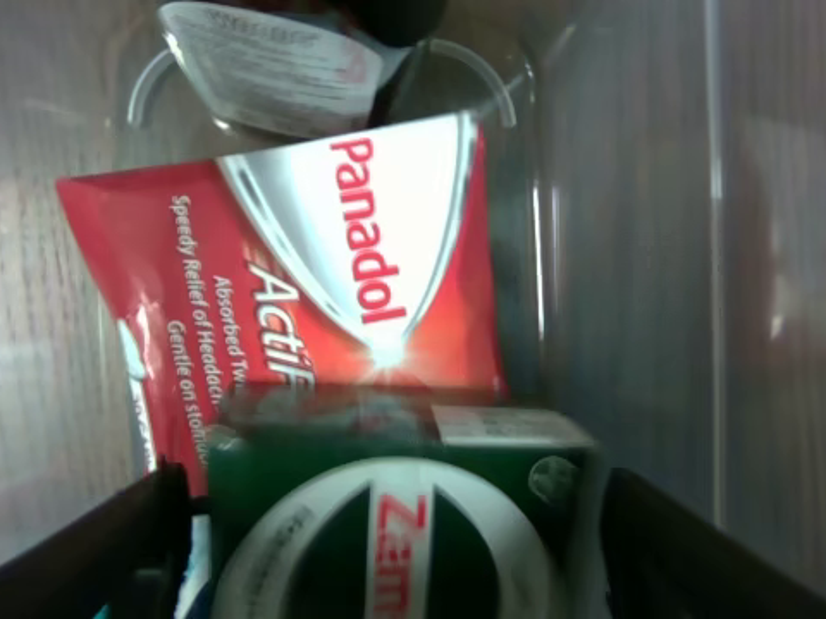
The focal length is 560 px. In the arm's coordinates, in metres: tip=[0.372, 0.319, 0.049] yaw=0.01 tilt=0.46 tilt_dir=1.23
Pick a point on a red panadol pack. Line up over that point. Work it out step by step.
Red panadol pack: at (348, 258)
Going straight down, the gripper lands at: (394, 511)
Error right in the image ~ -0.008 m
Error up in the image ~ 0.044 m
Image right, in the arm's axes = (cos(yaw), sin(yaw)) = (cos(0.01), sin(0.01)) = (1.000, 0.010)
Image up, in the arm's axes = (-sin(yaw), cos(yaw)) = (-0.010, 1.000)
Move = error right * image right + error up * image up = -0.008 * (1.000, 0.010) + 0.044 * (-0.010, 1.000) = (-0.008, 0.044) m
Target = tip + move = (0.372, 0.319) + (-0.008, 0.044) = (0.364, 0.363) m
Length of the move = sqrt((-0.008)**2 + 0.044**2) = 0.045 m
Lined up to begin with (within 0.02 m)? 0.045 >= 0.02, so no
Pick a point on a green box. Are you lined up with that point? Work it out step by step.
Green box: at (401, 473)
Going straight down, the gripper lands at: (394, 511)
Error right in the image ~ -0.002 m
Error up in the image ~ 0.012 m
Image right, in the arm's axes = (cos(yaw), sin(yaw)) = (cos(0.01), sin(0.01)) = (1.000, 0.010)
Image up, in the arm's axes = (-sin(yaw), cos(yaw)) = (-0.010, 1.000)
Move = error right * image right + error up * image up = -0.002 * (1.000, 0.010) + 0.012 * (-0.010, 1.000) = (-0.002, 0.012) m
Target = tip + move = (0.372, 0.319) + (-0.002, 0.012) = (0.370, 0.331) m
Length of the move = sqrt((-0.002)**2 + 0.012**2) = 0.012 m
Lined up (within 0.02 m)? 0.012 < 0.02, so yes
